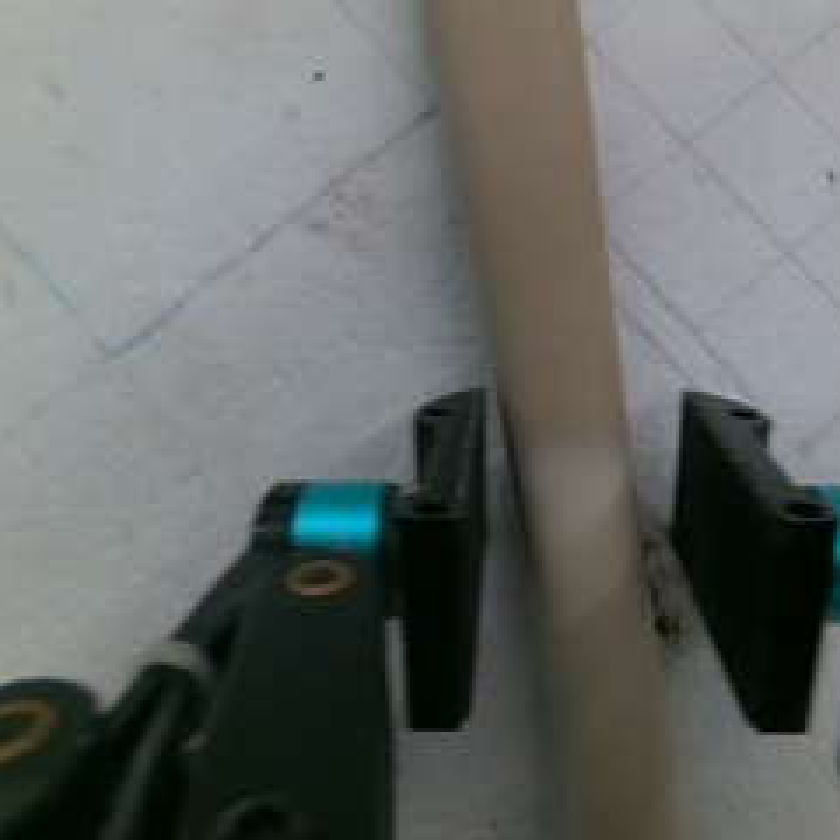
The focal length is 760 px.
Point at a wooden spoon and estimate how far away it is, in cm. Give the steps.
Pixel: (558, 404)
Edge pixels: (504, 426), (626, 410)
Span in the image = sqrt((626 - 504)^2 + (426 - 410)^2) = 123 px
Physical span: about 1.5 cm
Depth = focal length * physical span / span in the image = 760 * 1.5 / 123 = 9.3 cm
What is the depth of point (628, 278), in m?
0.117
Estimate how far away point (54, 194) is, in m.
0.117
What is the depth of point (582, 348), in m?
0.091
